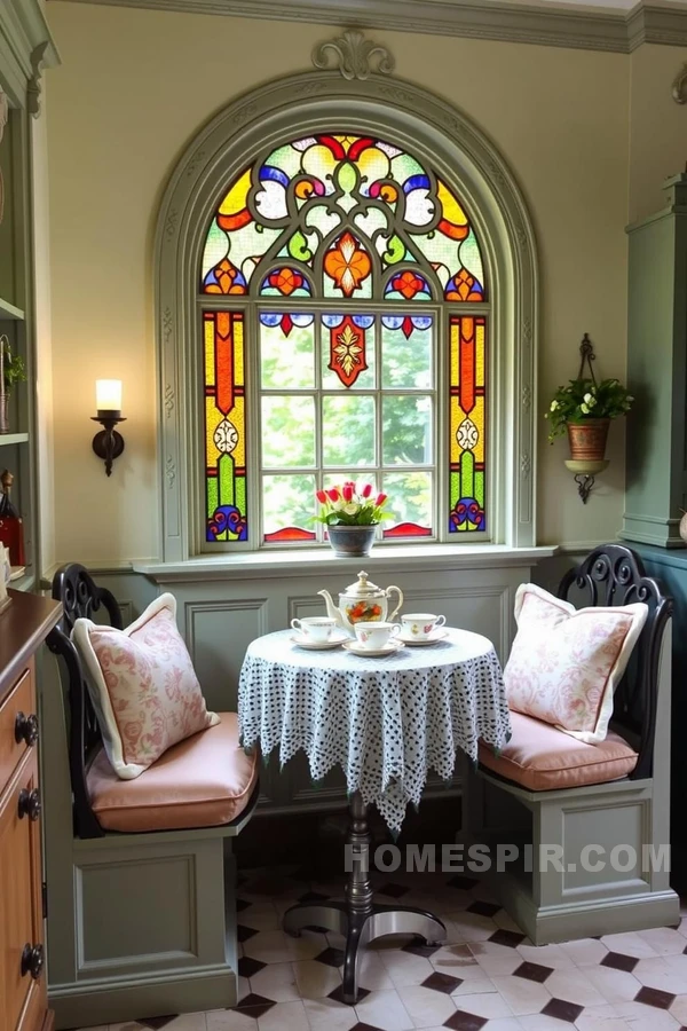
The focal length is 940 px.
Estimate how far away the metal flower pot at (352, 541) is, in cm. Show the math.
Opposite edges: (327, 534), (376, 534)
Physical size ≈ 17.2 cm
Apparent size = 376 - 327 = 49 px
Distance = focal length × physical size / apparent size = 940 × 17.2 / 49 = 330.0 cm
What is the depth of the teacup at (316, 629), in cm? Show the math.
Opposite edges: (291, 626), (335, 626)
Physical size ≈ 13.2 cm
Apparent size = 335 - 291 = 44 px
Distance = focal length × physical size / apparent size = 940 × 13.2 / 44 = 282.0 cm
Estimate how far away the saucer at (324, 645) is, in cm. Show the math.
Opposite edges: (290, 640), (349, 639)
Physical size ≈ 17.3 cm
Apparent size = √((349 - 290)² + (640 - 639)²) = 59 px
Distance = focal length × physical size / apparent size = 940 × 17.3 / 59 = 275.6 cm
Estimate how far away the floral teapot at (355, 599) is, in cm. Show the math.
Opposite edges: (329, 617), (396, 586)
Physical size ≈ 22.7 cm
Apparent size = √((396 - 329)² + (617 - 586)²) = 74 px
Distance = focal length × physical size / apparent size = 940 × 22.7 / 74 = 288.4 cm
